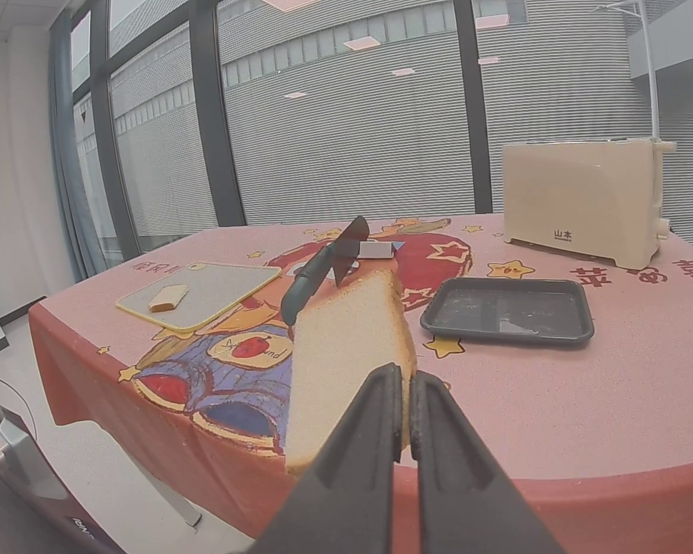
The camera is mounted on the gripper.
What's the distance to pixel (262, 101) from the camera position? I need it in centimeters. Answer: 158
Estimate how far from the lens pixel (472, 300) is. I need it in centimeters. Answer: 33
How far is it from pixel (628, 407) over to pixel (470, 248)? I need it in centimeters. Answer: 35
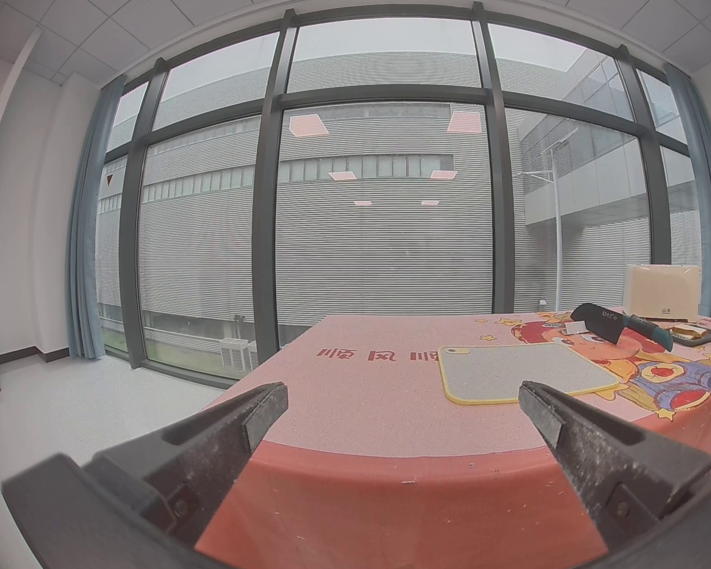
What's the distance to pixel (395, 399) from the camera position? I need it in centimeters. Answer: 31
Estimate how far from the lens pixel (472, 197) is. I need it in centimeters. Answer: 138
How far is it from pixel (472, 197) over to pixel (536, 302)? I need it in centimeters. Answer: 80
